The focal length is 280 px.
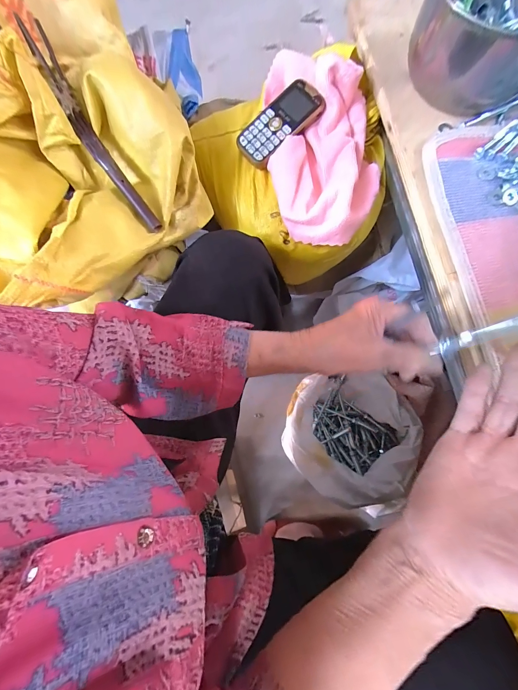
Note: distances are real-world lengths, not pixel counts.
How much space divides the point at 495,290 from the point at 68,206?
509mm

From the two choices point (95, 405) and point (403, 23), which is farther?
point (403, 23)

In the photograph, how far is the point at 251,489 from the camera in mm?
708

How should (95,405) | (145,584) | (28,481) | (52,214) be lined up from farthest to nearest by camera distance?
1. (52,214)
2. (95,405)
3. (145,584)
4. (28,481)

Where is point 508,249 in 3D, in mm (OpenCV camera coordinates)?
(276, -106, 314)

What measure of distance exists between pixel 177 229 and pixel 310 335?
25.4 cm

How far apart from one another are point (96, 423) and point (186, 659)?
179 mm

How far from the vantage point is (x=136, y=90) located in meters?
0.330

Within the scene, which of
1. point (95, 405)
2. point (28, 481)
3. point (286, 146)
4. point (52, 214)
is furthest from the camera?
point (286, 146)

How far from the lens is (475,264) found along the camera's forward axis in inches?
12.14

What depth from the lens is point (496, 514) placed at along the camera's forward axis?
168 mm

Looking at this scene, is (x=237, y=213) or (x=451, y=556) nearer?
(x=451, y=556)

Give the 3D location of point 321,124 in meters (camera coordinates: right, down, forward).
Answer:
(0.091, -0.322, 0.412)

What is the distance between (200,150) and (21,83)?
0.706 feet

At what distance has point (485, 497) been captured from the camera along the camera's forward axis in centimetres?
17.7

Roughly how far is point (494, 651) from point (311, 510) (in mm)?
417

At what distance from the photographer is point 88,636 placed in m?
0.154

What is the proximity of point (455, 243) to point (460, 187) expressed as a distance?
0.255 ft

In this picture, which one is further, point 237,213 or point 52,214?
point 237,213

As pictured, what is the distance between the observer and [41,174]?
1.148 ft

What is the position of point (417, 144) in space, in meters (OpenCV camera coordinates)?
(0.198, -0.251, 0.354)

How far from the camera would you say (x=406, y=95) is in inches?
15.27

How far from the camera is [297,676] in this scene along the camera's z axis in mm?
199
